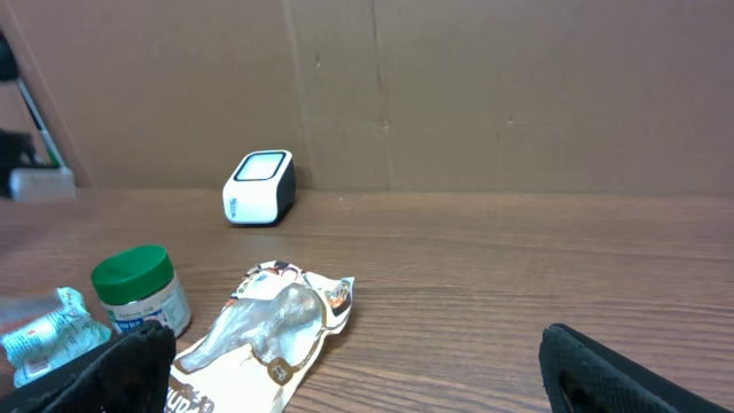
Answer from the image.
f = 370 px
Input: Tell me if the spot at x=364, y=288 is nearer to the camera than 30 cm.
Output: no
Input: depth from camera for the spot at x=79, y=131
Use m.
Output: approx. 0.848 m
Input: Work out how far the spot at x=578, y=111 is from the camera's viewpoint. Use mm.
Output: approx. 517 mm
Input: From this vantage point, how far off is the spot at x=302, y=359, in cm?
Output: approx. 32.0 cm
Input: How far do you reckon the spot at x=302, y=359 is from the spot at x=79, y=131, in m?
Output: approx. 0.856 m
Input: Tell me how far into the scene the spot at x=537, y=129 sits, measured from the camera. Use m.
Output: approx. 0.543 m
